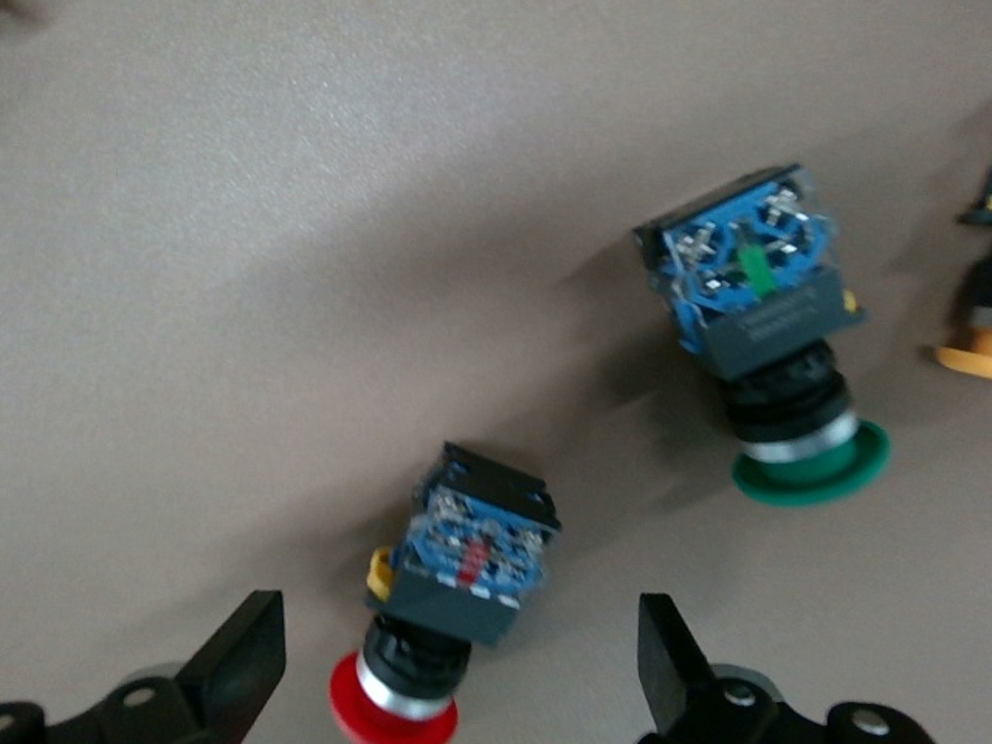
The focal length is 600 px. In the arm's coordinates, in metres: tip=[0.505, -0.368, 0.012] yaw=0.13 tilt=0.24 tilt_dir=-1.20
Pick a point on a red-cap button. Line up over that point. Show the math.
Red-cap button: at (465, 566)
Where the gripper would land: (463, 605)
Error right in the image ≈ 0.001 m
Error up in the image ≈ 0.019 m
Image right, in the arm's axes = (cos(yaw), sin(yaw)) = (cos(0.13), sin(0.13)) = (0.992, 0.130)
Image up, in the arm's axes = (-sin(yaw), cos(yaw)) = (-0.130, 0.992)
Move = error right × image right + error up × image up = 0.001 × (0.992, 0.130) + 0.019 × (-0.130, 0.992) = (-0.001, 0.019) m
New position = tip + move = (0.505, -0.368) + (-0.001, 0.019) = (0.504, -0.349) m
Length of the move = √((-0.001)² + 0.019²) = 0.019 m
Lined up already (within 0.02 m)? 0.019 < 0.02, so yes
